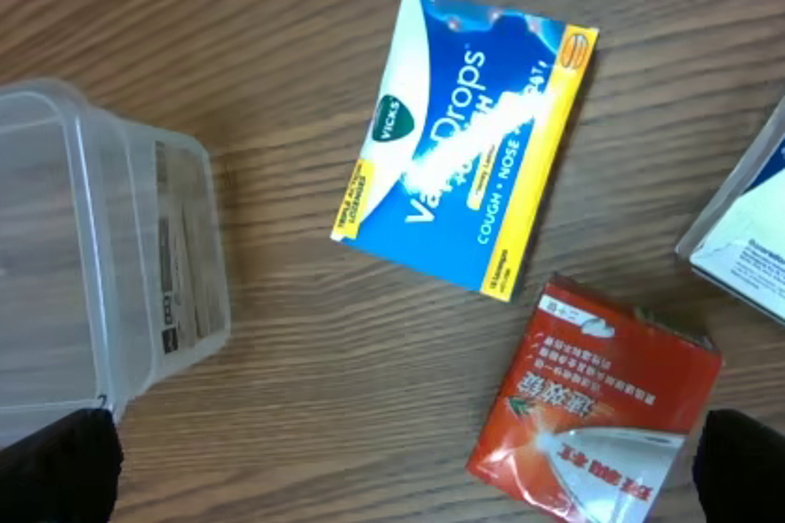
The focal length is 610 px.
If the gripper needs to reach the packet at pixel x=598, y=407, does it go right or left from the camera's viewpoint?
Right.
If I poke the container at pixel x=19, y=297 on its left side, will it slide toward the centre of the photo?
Yes.
If a perception system reported the packet at pixel x=598, y=407's side relative to the gripper in the camera view without error, which side would it report, right or left?
Right.
